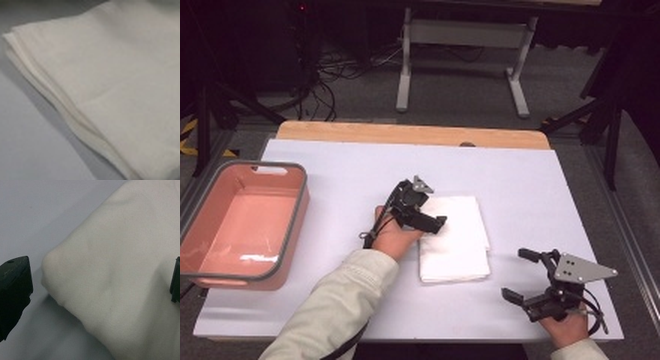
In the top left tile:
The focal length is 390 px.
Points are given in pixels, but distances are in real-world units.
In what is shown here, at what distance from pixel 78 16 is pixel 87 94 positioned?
0.074 meters

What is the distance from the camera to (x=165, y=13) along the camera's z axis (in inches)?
9.68

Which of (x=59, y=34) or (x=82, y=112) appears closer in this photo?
(x=82, y=112)

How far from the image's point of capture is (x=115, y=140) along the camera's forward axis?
171 millimetres

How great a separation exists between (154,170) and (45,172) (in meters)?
0.052

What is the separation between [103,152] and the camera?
17.6 centimetres

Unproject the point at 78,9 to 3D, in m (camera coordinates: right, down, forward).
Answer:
(-0.008, -0.062, 0.296)

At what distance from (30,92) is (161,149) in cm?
9.1

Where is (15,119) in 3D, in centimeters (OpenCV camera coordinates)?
(-3.9, 1.5, 20.7)

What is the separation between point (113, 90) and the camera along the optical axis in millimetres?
198

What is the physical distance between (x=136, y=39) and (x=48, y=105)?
0.213ft

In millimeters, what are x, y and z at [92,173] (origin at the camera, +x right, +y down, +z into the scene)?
(2, 38, 176)

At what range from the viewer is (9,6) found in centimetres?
30.8

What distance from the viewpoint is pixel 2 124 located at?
0.672 ft

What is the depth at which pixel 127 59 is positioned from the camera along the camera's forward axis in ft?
0.707

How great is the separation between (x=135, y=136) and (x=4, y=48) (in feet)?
0.385

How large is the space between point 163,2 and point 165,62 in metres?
0.066

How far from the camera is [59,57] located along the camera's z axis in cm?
22.3

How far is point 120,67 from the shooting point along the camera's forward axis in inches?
8.26
